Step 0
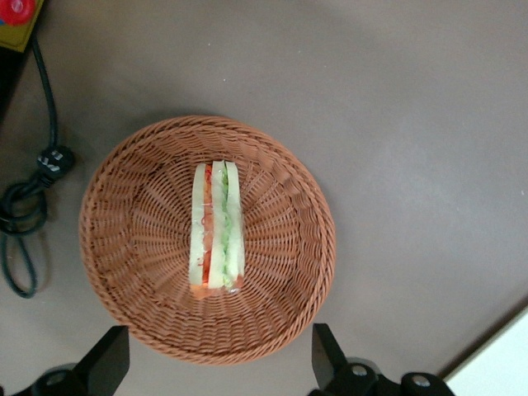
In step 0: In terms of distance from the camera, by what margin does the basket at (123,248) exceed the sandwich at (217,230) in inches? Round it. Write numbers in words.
four inches
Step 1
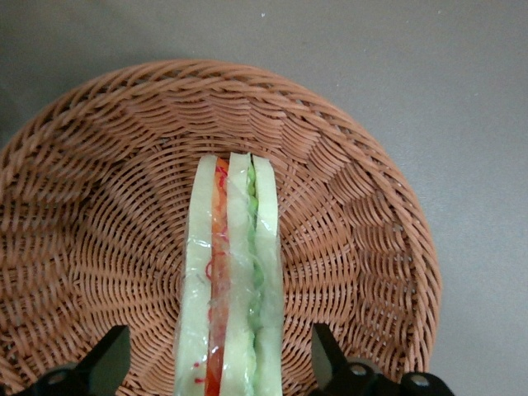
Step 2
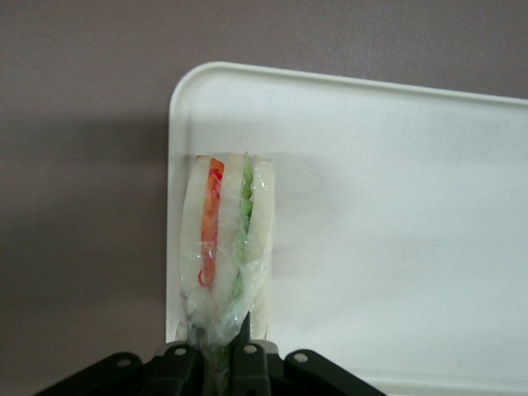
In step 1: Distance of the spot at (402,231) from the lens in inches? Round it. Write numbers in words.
seven inches
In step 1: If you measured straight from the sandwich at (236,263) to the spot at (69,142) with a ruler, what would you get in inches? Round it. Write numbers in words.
five inches
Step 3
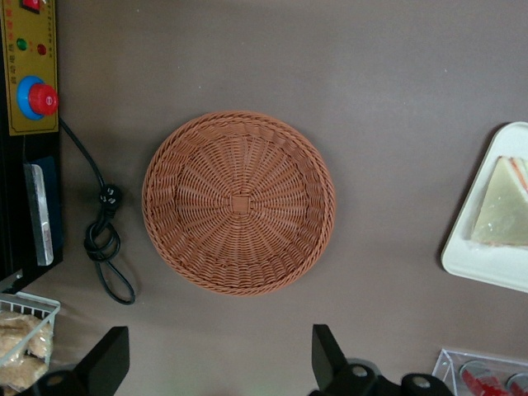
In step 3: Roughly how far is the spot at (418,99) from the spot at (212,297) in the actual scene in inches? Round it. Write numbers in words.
nineteen inches
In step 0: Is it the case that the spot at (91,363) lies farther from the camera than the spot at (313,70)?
no
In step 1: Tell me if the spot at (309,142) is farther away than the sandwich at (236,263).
yes
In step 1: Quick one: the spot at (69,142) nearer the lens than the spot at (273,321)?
no
